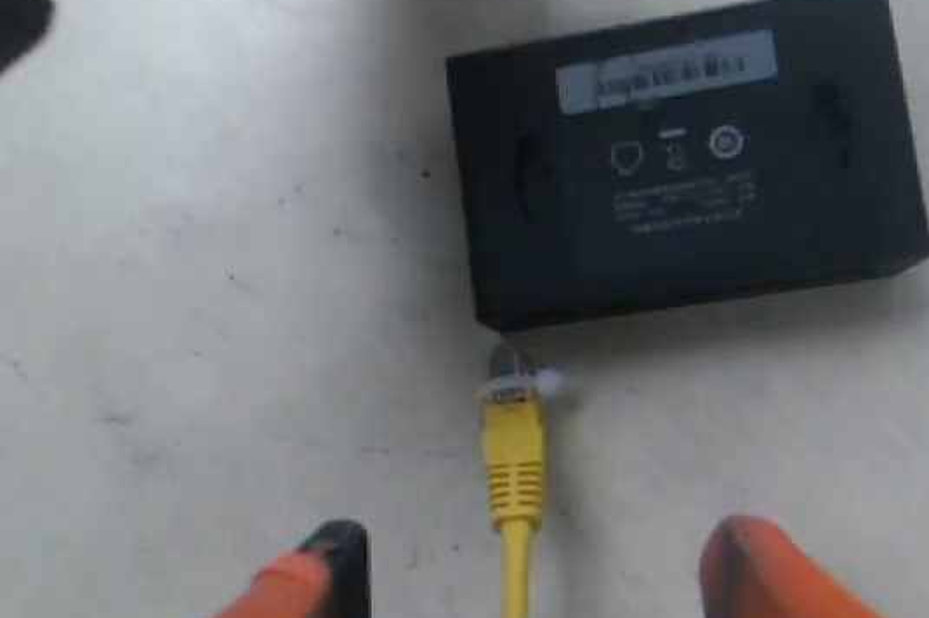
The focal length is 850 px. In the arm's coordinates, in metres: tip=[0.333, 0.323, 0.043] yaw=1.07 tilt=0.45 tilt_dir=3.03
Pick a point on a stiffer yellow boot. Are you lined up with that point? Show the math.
Stiffer yellow boot: at (514, 469)
Where the gripper would land: (593, 526)
Error right in the image ≈ -0.013 m
Error up in the image ≈ 0.013 m
Image right, in the arm's axes = (cos(yaw), sin(yaw)) = (cos(1.07), sin(1.07)) = (0.480, 0.877)
Image up, in the arm's axes = (-sin(yaw), cos(yaw)) = (-0.877, 0.480)
Move = error right · image right + error up · image up = -0.013 · (0.480, 0.877) + 0.013 · (-0.877, 0.480) = (-0.018, -0.005) m
New position = tip + move = (0.333, 0.323) + (-0.018, -0.005) = (0.315, 0.318) m
Distance to move = √((-0.018)² + (-0.005)²) = 0.019 m
Lined up (within 0.02 m)? 0.019 < 0.02, so yes
